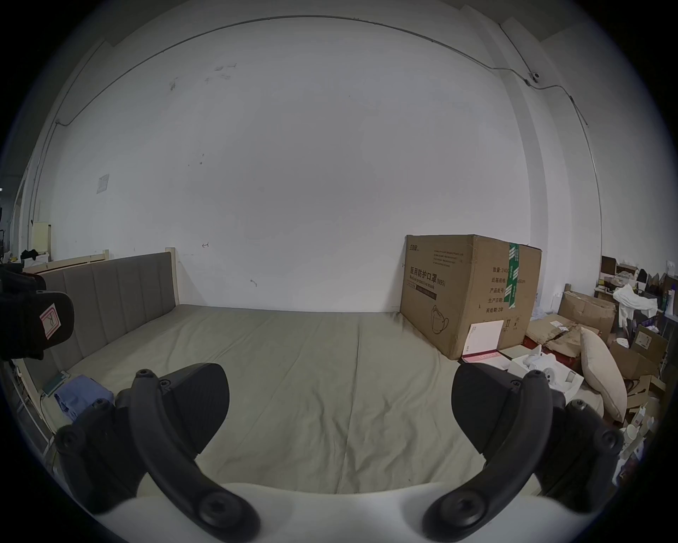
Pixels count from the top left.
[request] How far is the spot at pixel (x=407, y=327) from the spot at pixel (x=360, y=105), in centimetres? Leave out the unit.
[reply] 140.7
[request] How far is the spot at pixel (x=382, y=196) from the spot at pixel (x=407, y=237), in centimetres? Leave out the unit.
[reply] 29.6
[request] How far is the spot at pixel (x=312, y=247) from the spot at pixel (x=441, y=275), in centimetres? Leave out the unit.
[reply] 70.7
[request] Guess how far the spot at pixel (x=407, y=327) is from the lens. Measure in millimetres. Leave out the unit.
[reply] 995
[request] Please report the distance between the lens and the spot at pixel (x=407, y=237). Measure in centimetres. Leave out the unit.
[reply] 119.0
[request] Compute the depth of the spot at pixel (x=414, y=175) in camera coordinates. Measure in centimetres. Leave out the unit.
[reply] 113.1
